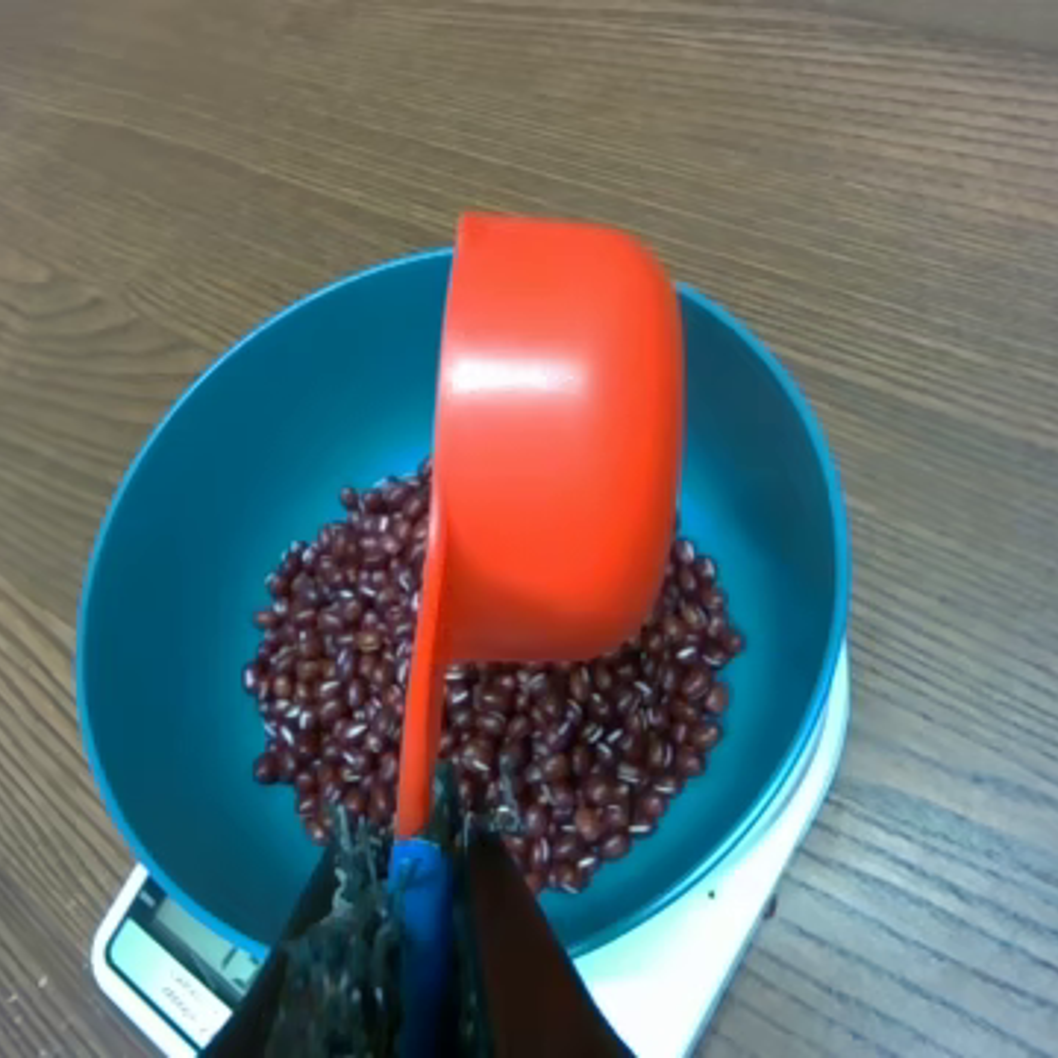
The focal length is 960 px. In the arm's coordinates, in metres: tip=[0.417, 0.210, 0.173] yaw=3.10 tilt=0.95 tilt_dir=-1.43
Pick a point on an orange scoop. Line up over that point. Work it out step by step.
Orange scoop: at (559, 339)
Going straight down, the gripper lands at: (616, 975)
Gap right in the image: about 0.016 m (as if seen from straight overhead; perspective puts the point's pixel left of the landing spot)
Gap up in the image: about 0.057 m
Image right, in the arm's axes = (cos(yaw), sin(yaw)) = (cos(3.10), sin(3.10)) = (-0.999, 0.042)
Image up, in the arm's axes = (-sin(yaw), cos(yaw)) = (-0.042, -0.999)
Move = gap right * image right + gap up * image up = 0.016 * (-0.999, 0.042) + 0.057 * (-0.042, -0.999) = (-0.018, -0.056) m
Target = tip + move = (0.417, 0.210) + (-0.018, -0.056) = (0.399, 0.154) m
Distance to move = sqrt((-0.018)^2 + (-0.056)^2) = 0.059 m
Already lined up (within 0.02 m)? 0.059 >= 0.02, so no
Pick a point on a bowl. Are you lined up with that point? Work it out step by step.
Bowl: at (298, 421)
Going straight down, the gripper lands at: (616, 975)
Gap right in the image: about -0.071 m
Gap up in the image: about 0.135 m
Image right, in the arm's axes = (cos(yaw), sin(yaw)) = (cos(3.10), sin(3.10)) = (-0.999, 0.042)
Image up, in the arm's axes = (-sin(yaw), cos(yaw)) = (-0.042, -0.999)
Move = gap right * image right + gap up * image up = -0.071 * (-0.999, 0.042) + 0.135 * (-0.042, -0.999) = (0.065, -0.138) m
Target = tip + move = (0.417, 0.210) + (0.065, -0.138) = (0.482, 0.072) m
Distance to move = sqrt(0.065^2 + (-0.138)^2) = 0.153 m
Lined up (within 0.02 m)? 0.153 >= 0.02, so no
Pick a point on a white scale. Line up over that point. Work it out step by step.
White scale: at (174, 971)
Going straight down, the gripper lands at: (616, 975)
Gap right in the image: about -0.120 m
Gap up in the image: about 0.001 m
Image right, in the arm's axes = (cos(yaw), sin(yaw)) = (cos(3.10), sin(3.10)) = (-0.999, 0.042)
Image up, in the arm's axes = (-sin(yaw), cos(yaw)) = (-0.042, -0.999)
Move = gap right * image right + gap up * image up = -0.120 * (-0.999, 0.042) + 0.001 * (-0.042, -0.999) = (0.120, -0.006) m
Target = tip + move = (0.417, 0.210) + (0.120, -0.006) = (0.537, 0.204) m
Distance to move = sqrt(0.120^2 + (-0.006)^2) = 0.120 m
Already lined up (within 0.02 m)? 0.120 >= 0.02, so no
